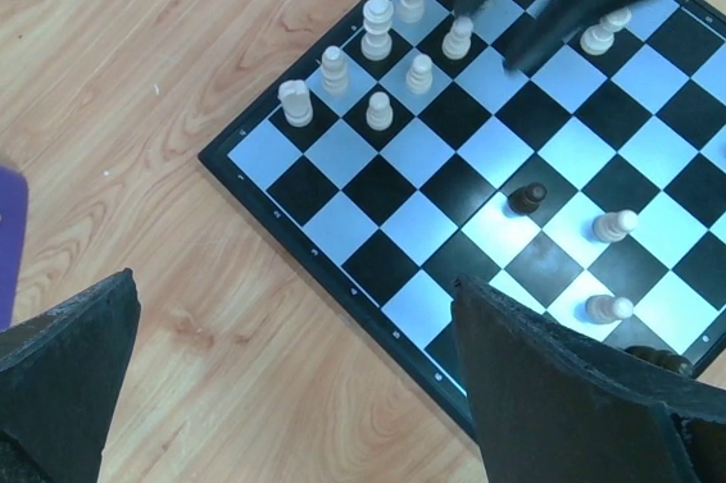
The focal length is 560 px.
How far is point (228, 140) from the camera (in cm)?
33.9
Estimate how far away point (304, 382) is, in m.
0.32
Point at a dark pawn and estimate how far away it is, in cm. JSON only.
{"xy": [529, 196], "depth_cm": 30.2}
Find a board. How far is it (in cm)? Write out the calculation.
Pixel: (616, 126)
Endpoints: (374, 337), (710, 6)
Size in pixels = sqrt((710 - 374)**2 + (337 - 6)**2) = 472 px
Real size ~ 27.9 cm
Depth = focal length * real size / size in pixels = 560 * 27.9 / 472 = 33.1 cm
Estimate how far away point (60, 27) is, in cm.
38.4
